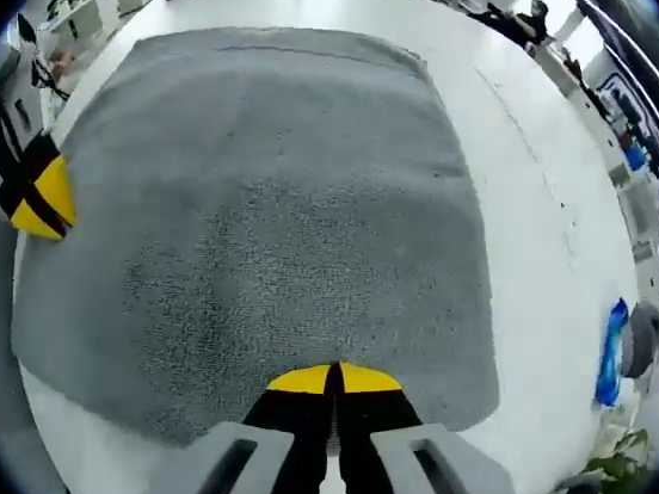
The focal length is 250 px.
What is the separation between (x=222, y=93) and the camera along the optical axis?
0.503 ft

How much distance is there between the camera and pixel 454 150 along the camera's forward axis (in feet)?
0.593

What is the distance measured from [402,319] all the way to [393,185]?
8.2 centimetres

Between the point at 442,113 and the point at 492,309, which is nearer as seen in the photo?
the point at 492,309

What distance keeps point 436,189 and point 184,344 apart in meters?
0.181

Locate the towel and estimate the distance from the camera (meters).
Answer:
(277, 187), 0.138 meters

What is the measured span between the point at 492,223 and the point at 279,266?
16.3 centimetres

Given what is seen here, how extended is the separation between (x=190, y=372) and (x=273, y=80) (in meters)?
0.208

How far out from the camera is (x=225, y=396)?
0.102m

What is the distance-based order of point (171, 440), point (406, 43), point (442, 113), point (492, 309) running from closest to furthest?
point (171, 440) → point (492, 309) → point (442, 113) → point (406, 43)

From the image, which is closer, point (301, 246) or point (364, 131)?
point (301, 246)

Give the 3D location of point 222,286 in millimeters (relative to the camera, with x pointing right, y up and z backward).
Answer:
(-53, -20, -117)

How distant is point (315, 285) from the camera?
0.127 metres

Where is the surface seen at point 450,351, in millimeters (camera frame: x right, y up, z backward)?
(74, -63, -132)

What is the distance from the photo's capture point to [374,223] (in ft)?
0.470

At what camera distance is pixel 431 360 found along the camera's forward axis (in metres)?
0.128

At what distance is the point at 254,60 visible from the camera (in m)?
0.172

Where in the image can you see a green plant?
[599, 474]

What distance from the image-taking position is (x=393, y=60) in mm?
210
